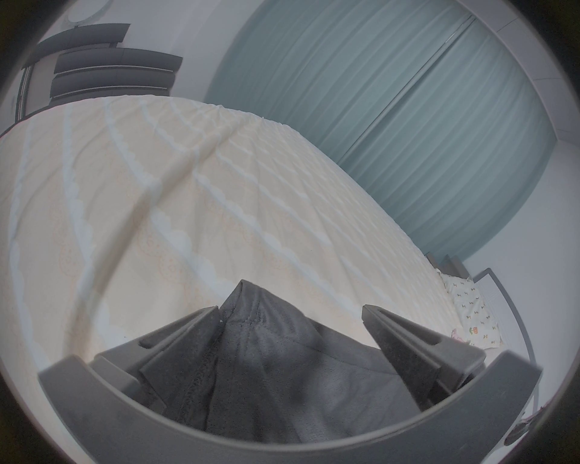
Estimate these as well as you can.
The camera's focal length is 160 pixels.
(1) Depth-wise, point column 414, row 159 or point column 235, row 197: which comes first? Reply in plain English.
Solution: Of point column 414, row 159 and point column 235, row 197, the one in front from the camera's view is point column 235, row 197.
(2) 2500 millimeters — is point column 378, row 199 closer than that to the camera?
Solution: Yes
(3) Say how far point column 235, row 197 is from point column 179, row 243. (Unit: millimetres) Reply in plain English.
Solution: Point column 179, row 243 lies at a distance from point column 235, row 197 of about 94 millimeters.
